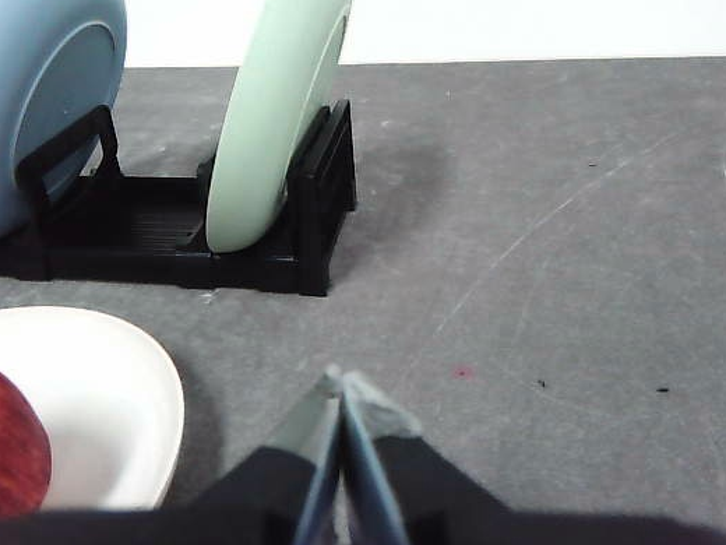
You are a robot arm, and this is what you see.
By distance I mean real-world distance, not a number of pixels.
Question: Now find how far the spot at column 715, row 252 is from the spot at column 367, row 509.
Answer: 35.8 cm

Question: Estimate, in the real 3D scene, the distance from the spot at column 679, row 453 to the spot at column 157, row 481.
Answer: 21.0 cm

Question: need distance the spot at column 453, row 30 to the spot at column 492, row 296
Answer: 47.3 cm

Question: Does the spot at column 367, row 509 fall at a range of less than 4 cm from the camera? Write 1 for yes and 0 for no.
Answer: 0

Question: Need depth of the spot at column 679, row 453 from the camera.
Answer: 26.5 cm

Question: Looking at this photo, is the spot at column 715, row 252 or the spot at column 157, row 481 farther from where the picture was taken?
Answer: the spot at column 715, row 252

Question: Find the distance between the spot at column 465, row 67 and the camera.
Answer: 71.6 cm

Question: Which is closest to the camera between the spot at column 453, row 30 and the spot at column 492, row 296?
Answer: the spot at column 492, row 296

